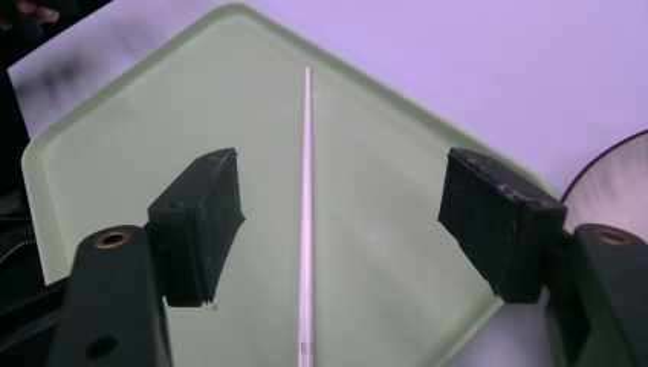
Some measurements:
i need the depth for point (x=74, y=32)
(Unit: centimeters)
Around 46.1cm.
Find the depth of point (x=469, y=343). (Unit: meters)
Around 0.154m.
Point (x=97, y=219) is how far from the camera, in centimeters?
Around 25.9cm.
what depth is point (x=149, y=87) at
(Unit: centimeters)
Around 33.6cm.
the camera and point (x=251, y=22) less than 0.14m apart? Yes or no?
No.
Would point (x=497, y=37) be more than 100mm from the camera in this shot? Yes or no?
Yes.
